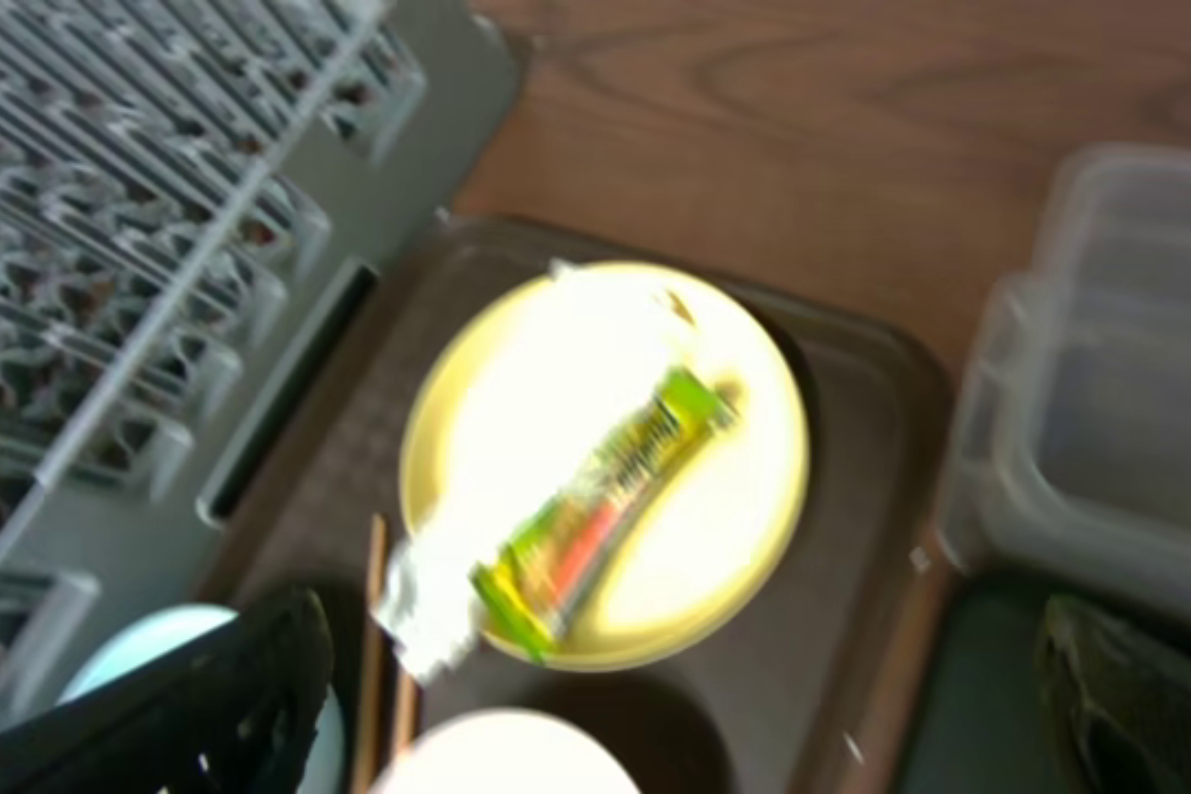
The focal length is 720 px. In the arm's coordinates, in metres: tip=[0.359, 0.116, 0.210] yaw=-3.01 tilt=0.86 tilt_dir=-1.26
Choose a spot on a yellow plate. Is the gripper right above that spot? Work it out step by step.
Yellow plate: pixel (702, 552)
Where the gripper would land: (780, 691)
Error right in the image ≈ -0.031 m
Error up in the image ≈ 0.056 m
Image right, in the arm's axes = (cos(yaw), sin(yaw)) = (cos(-3.01), sin(-3.01)) = (-0.991, -0.131)
Image up, in the arm's axes = (-sin(yaw), cos(yaw)) = (0.131, -0.991)
Move = error right · image right + error up · image up = -0.031 · (-0.991, -0.131) + 0.056 · (0.131, -0.991) = (0.038, -0.051) m
Goal = tip + move = (0.359, 0.116) + (0.038, -0.051) = (0.397, 0.065) m
Length of the move = √(0.038² + (-0.051)²) = 0.064 m
Lined up (within 0.02 m)? 0.064 ≥ 0.02, so no
